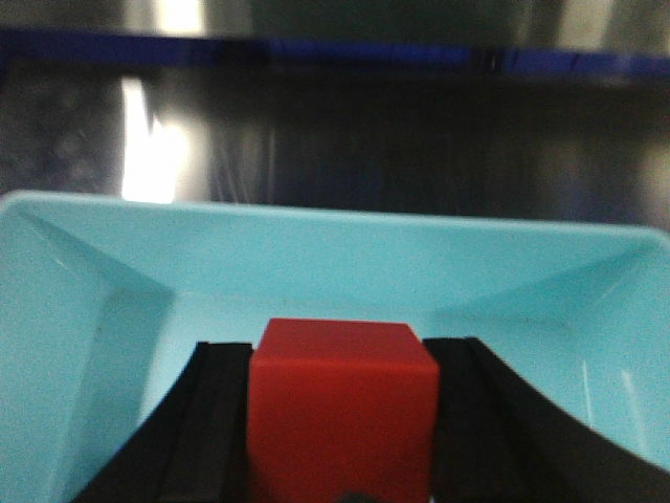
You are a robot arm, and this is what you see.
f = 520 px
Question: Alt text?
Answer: Red block in a black gripper in front of a light-blue tub.

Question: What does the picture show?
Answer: A dark gripper holds a red block over or in a light-blue container, with dark reflective surfaces behind.

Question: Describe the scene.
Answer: A red block with cut-off corners is held between dark gripper fingers at the bottom of the view. Behind it is a light-blue, open container with sloping sides. Beyond the container are dark, shiny surfaces with bright reflections and a strip of deep blue.

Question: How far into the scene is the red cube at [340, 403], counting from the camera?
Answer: 9 cm

